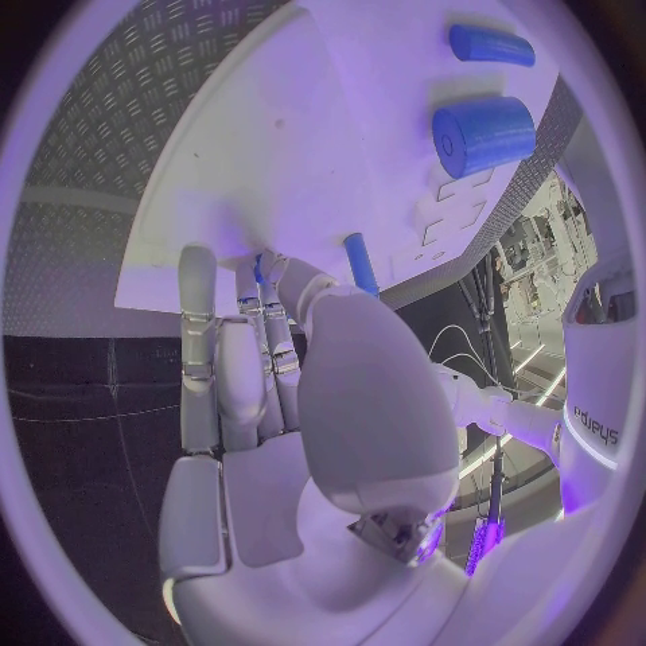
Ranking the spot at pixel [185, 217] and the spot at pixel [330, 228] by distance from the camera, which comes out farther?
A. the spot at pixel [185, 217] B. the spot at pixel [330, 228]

B

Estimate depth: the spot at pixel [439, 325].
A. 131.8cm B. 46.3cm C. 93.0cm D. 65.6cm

D

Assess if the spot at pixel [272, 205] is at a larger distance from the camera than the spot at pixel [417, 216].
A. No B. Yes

A

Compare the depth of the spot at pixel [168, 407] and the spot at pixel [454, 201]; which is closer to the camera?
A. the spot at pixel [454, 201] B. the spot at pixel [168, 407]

A

